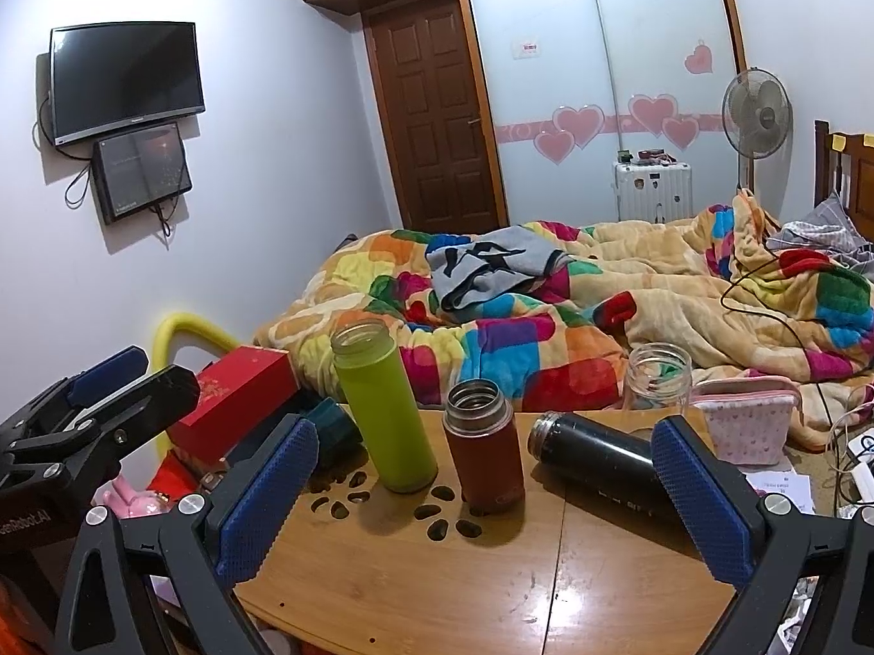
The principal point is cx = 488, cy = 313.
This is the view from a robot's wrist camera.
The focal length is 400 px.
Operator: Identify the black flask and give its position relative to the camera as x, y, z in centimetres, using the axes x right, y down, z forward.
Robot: (10.7, 13.5, 31.8)
